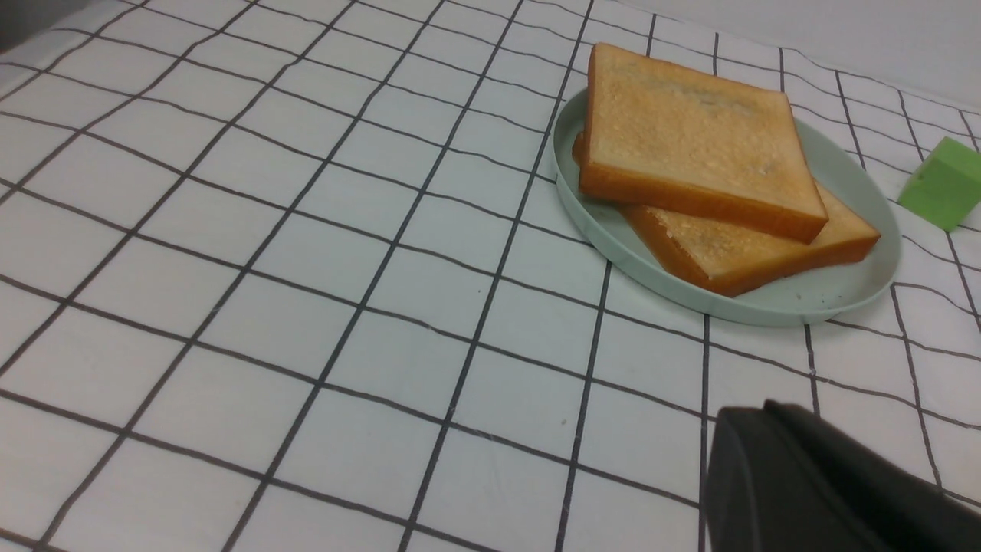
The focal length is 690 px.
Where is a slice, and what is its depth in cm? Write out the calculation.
Position in the image: (693, 152)
Edges: (586, 118), (806, 165)
Span in the image = √((806 − 586)² + (165 − 118)²) = 225 px
Real span ≈ 11.3 cm
Depth = focal length × real span / span in the image = 690 × 11.3 / 225 = 34.7 cm
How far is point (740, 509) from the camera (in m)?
0.098
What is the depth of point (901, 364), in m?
0.312
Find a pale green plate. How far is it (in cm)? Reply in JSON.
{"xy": [812, 296], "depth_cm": 32.6}
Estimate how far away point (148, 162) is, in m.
0.295
